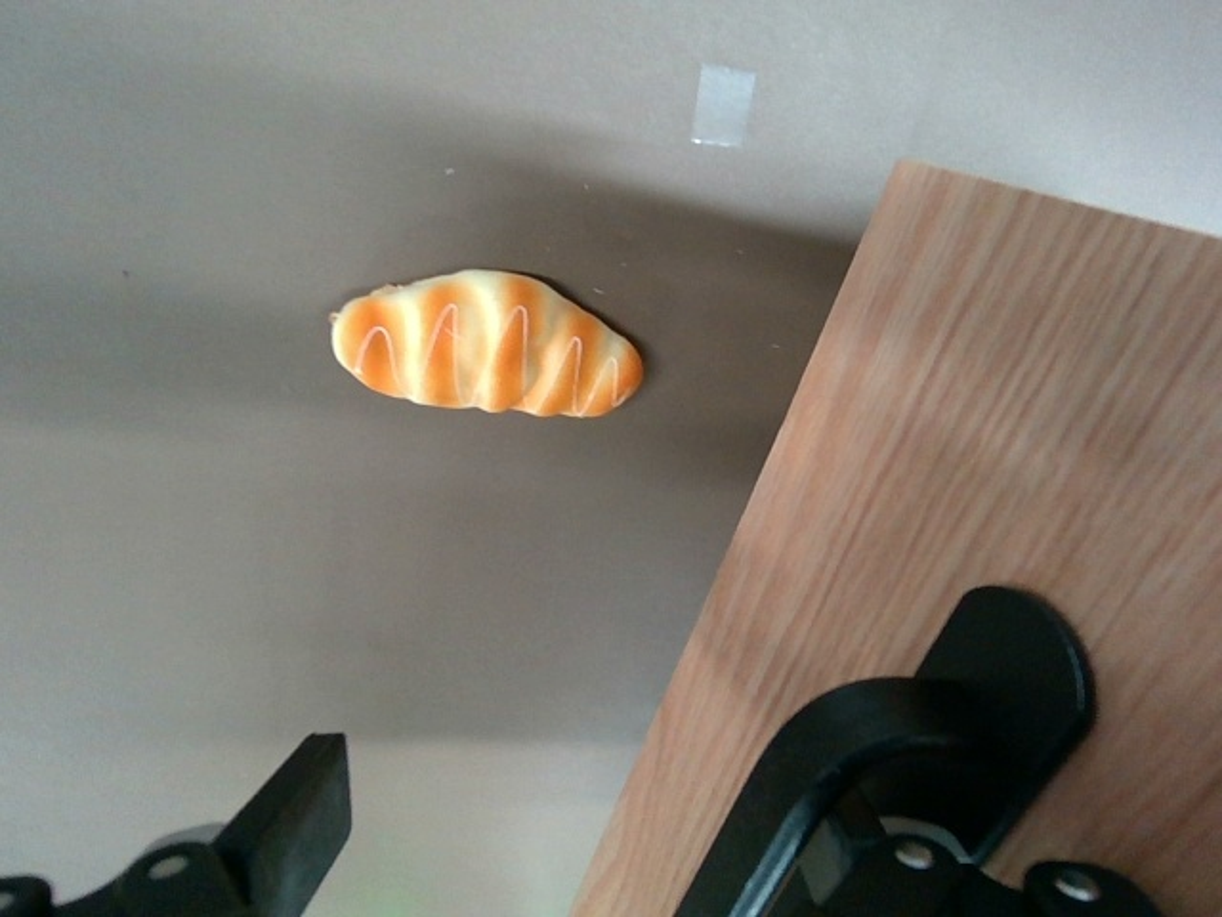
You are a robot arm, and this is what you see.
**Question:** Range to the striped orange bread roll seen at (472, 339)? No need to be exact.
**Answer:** Its depth is about 30 cm.

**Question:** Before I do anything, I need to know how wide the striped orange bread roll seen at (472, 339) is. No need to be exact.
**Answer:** The striped orange bread roll seen at (472, 339): about 6 cm.

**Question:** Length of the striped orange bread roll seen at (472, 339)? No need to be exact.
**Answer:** Roughly 13 cm at its longest.

